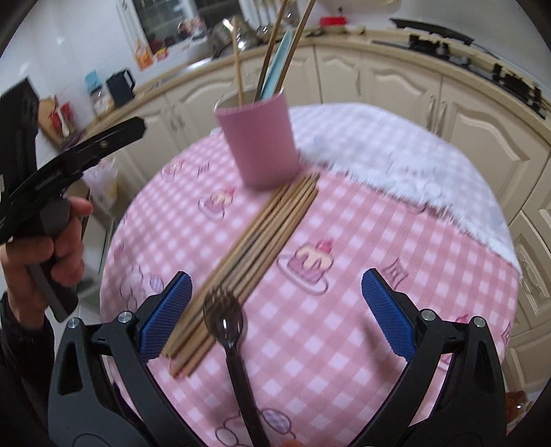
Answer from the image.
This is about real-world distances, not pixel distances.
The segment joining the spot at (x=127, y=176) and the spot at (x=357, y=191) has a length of 131.9 centimeters.
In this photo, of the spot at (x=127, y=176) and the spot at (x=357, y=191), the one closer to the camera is the spot at (x=357, y=191).
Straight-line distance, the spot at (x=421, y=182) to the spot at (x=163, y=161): 125.9 centimeters.
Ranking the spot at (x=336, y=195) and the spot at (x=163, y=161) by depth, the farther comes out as the spot at (x=163, y=161).
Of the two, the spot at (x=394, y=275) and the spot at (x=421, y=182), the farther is the spot at (x=421, y=182).
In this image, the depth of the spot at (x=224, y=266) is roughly 20.0 centimeters.
